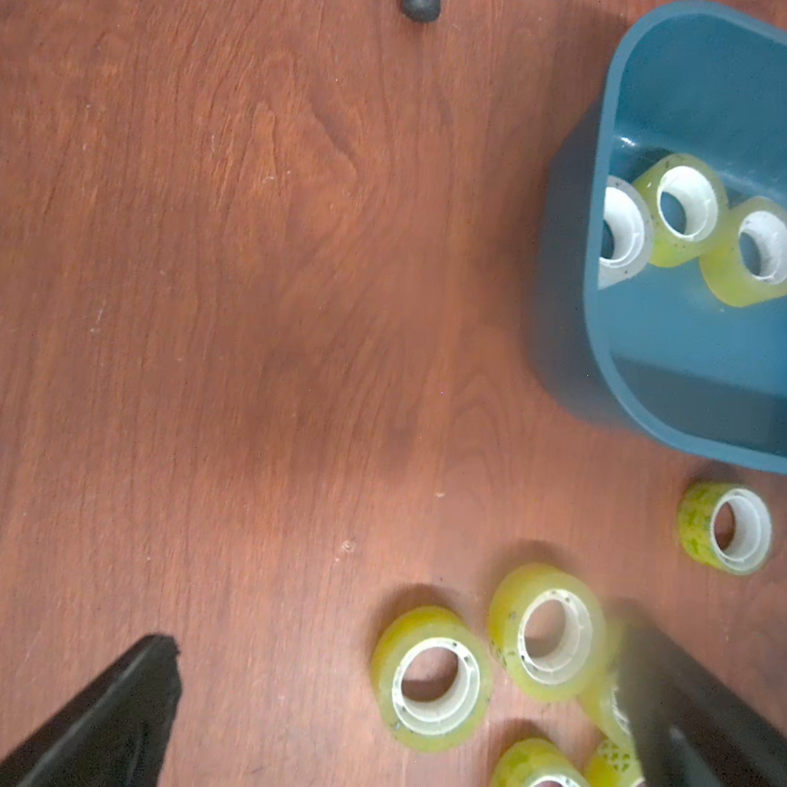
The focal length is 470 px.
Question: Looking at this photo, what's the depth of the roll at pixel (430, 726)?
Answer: 7.5 inches

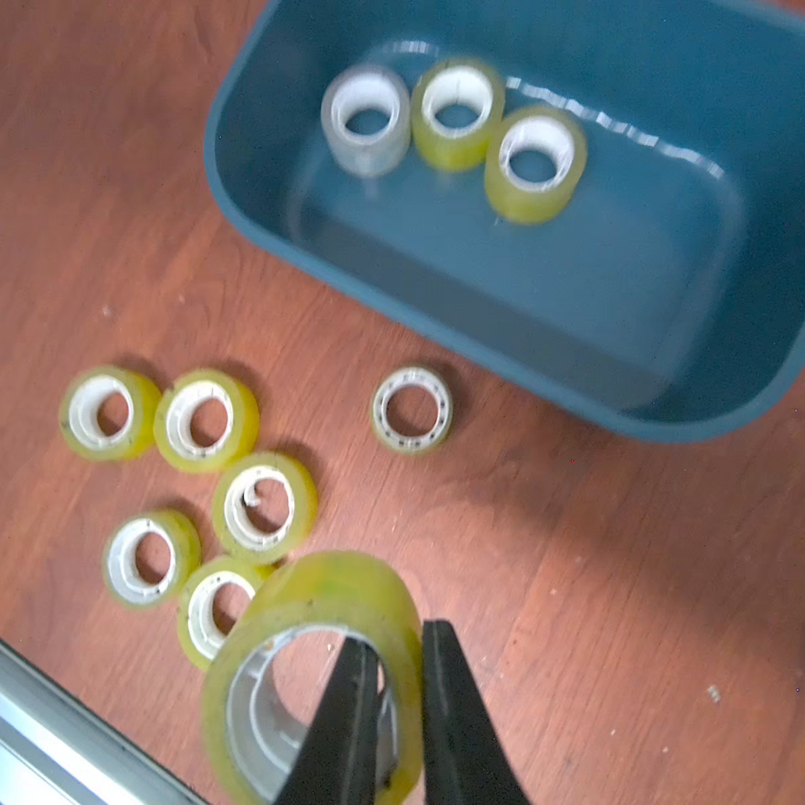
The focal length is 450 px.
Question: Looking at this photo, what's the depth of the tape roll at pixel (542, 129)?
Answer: 8.9 inches

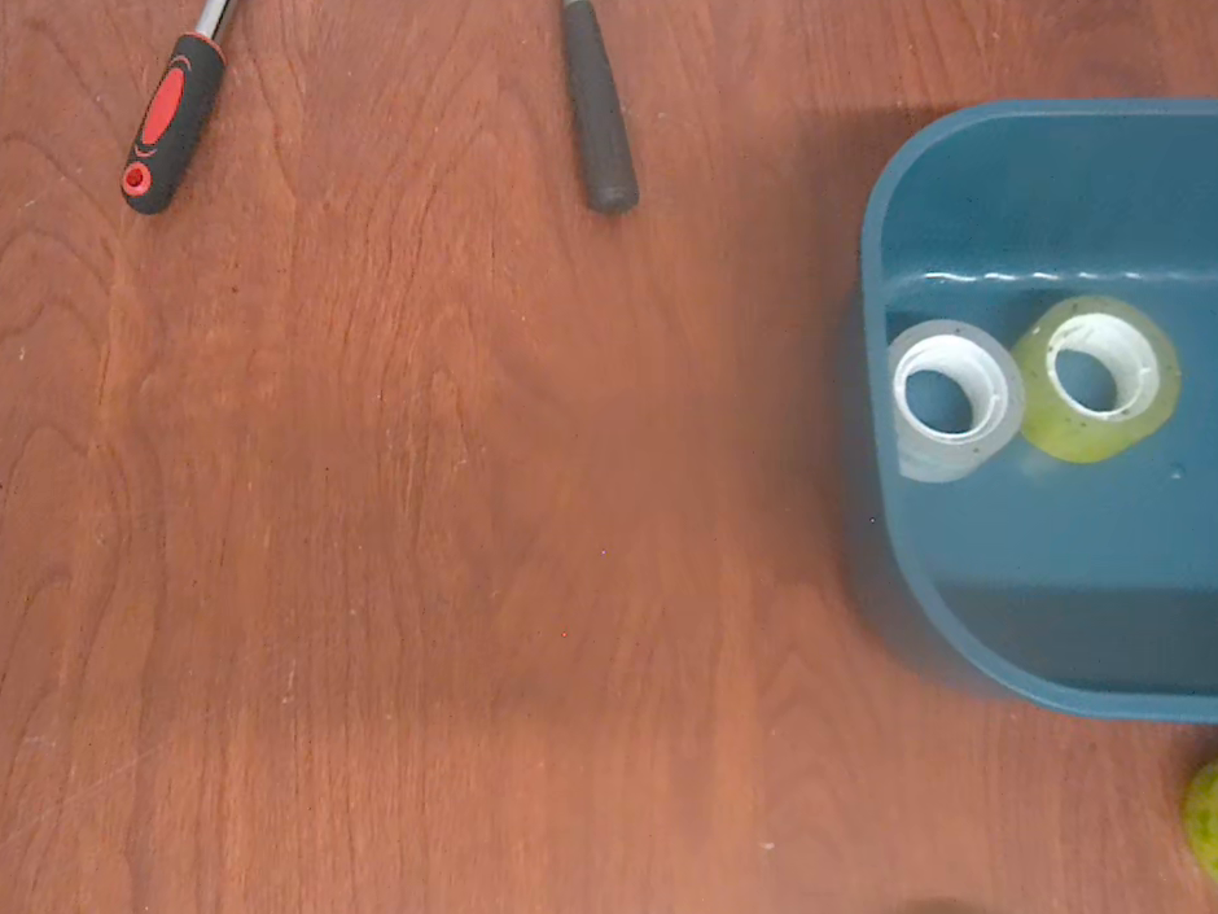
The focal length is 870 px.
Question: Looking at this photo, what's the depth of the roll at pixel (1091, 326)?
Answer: 11.2 inches

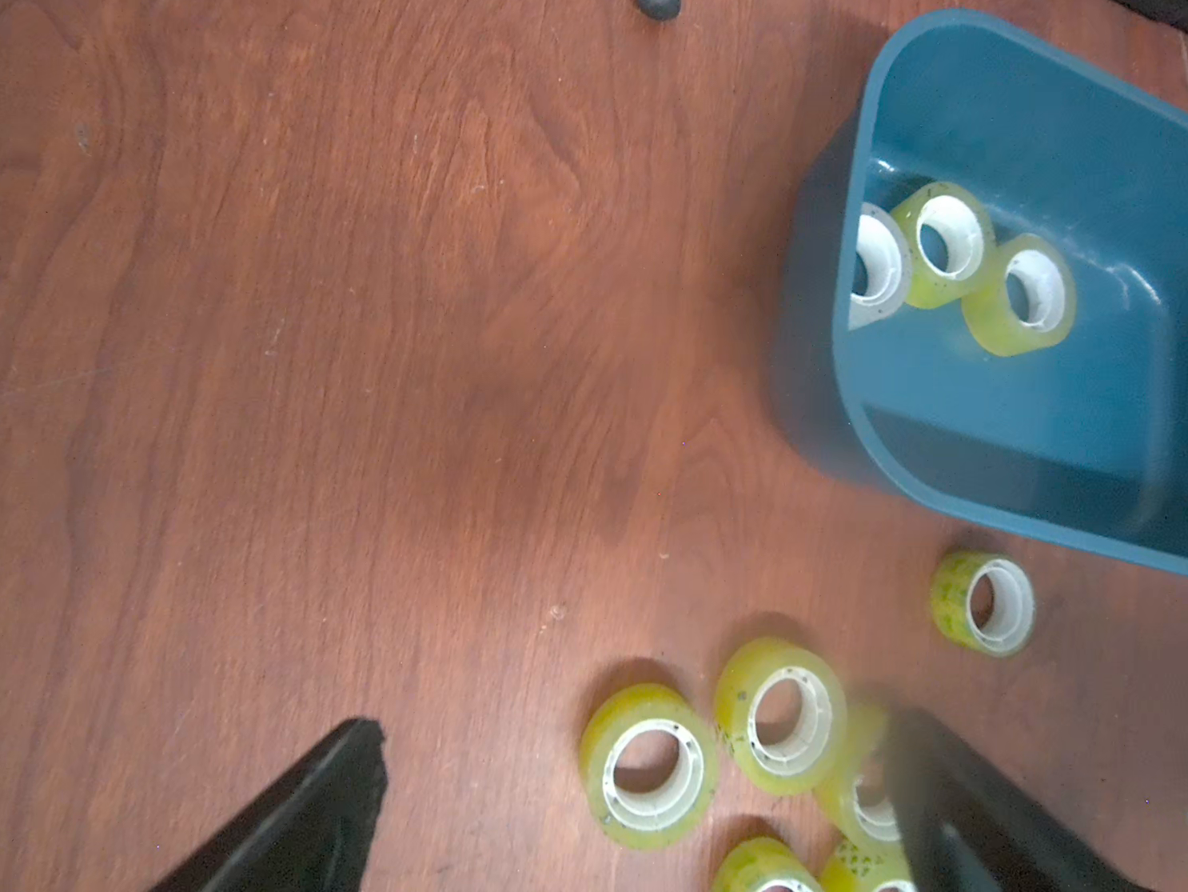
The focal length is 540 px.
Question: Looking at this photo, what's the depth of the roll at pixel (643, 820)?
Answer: 7.4 inches

